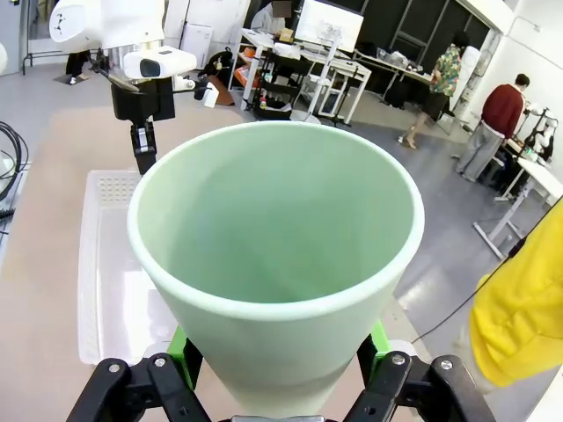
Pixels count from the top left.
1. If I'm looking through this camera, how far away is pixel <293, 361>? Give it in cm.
8.3 centimetres
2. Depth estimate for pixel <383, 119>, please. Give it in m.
4.243 metres
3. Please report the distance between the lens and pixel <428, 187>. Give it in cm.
309.3 centimetres
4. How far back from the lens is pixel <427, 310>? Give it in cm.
181.1 centimetres
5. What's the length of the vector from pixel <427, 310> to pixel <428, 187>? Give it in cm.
169.1 centimetres
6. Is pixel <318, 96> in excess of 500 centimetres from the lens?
no
